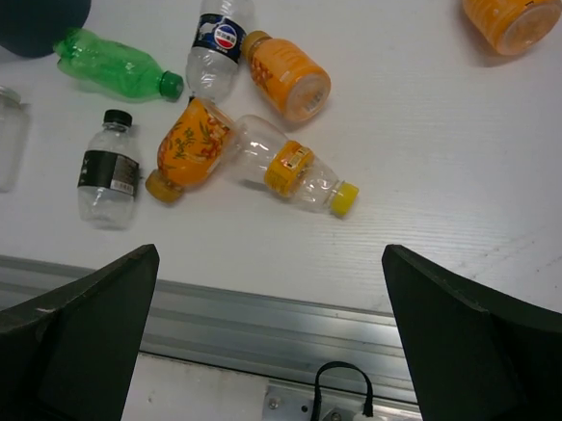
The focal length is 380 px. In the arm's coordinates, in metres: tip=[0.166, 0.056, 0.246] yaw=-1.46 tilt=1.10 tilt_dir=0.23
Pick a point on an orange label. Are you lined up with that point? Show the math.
Orange label: at (282, 175)
Where the gripper would land, going straight down: (325, 274)
Error right in the picture ≈ -0.035 m
Error up in the picture ≈ 0.095 m
Picture right, in the arm's axes = (cos(yaw), sin(yaw)) = (cos(-1.46), sin(-1.46)) = (0.111, -0.994)
Picture up, in the arm's axes = (-sin(yaw), cos(yaw)) = (0.994, 0.111)
Move = error right × picture right + error up × picture up = -0.035 × (0.111, -0.994) + 0.095 × (0.994, 0.111) = (0.091, 0.045) m
Goal = tip + move = (0.166, 0.056) + (0.091, 0.045) = (0.257, 0.101) m
Length of the move = √(0.091² + 0.045²) = 0.102 m
Lined up (within 0.02 m)? 0.102 ≥ 0.02, so no
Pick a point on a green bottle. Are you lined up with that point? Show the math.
Green bottle: at (118, 66)
Where the gripper would land, going straight down: (325, 274)
Error right in the picture ≈ -0.236 m
Error up in the picture ≈ 0.248 m
Picture right, in the arm's axes = (cos(yaw), sin(yaw)) = (cos(-1.46), sin(-1.46)) = (0.111, -0.994)
Picture up, in the arm's axes = (-sin(yaw), cos(yaw)) = (0.994, 0.111)
Move = error right × picture right + error up × picture up = -0.236 × (0.111, -0.994) + 0.248 × (0.994, 0.111) = (0.220, 0.262) m
Goal = tip + move = (0.166, 0.056) + (0.220, 0.262) = (0.386, 0.318) m
Length of the move = √(0.220² + 0.262²) = 0.342 m
Lined up (within 0.02 m)? 0.342 ≥ 0.02, so no
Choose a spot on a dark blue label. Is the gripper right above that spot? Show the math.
Dark blue label: at (221, 35)
Where the gripper would land, going straight down: (325, 274)
Error right in the picture ≈ -0.101 m
Error up in the picture ≈ 0.264 m
Picture right, in the arm's axes = (cos(yaw), sin(yaw)) = (cos(-1.46), sin(-1.46)) = (0.111, -0.994)
Picture up, in the arm's axes = (-sin(yaw), cos(yaw)) = (0.994, 0.111)
Move = error right × picture right + error up × picture up = -0.101 × (0.111, -0.994) + 0.264 × (0.994, 0.111) = (0.251, 0.130) m
Goal = tip + move = (0.166, 0.056) + (0.251, 0.130) = (0.417, 0.186) m
Length of the move = √(0.251² + 0.130²) = 0.283 m
Lined up (within 0.02 m)? 0.283 ≥ 0.02, so no
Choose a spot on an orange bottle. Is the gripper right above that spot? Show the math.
Orange bottle: at (295, 84)
Where the gripper would land, going straight down: (325, 274)
Error right in the picture ≈ -0.016 m
Error up in the picture ≈ 0.182 m
Picture right, in the arm's axes = (cos(yaw), sin(yaw)) = (cos(-1.46), sin(-1.46)) = (0.111, -0.994)
Picture up, in the arm's axes = (-sin(yaw), cos(yaw)) = (0.994, 0.111)
Move = error right × picture right + error up × picture up = -0.016 × (0.111, -0.994) + 0.182 × (0.994, 0.111) = (0.179, 0.036) m
Goal = tip + move = (0.166, 0.056) + (0.179, 0.036) = (0.345, 0.092) m
Length of the move = √(0.179² + 0.036²) = 0.183 m
Lined up (within 0.02 m)? 0.183 ≥ 0.02, so no
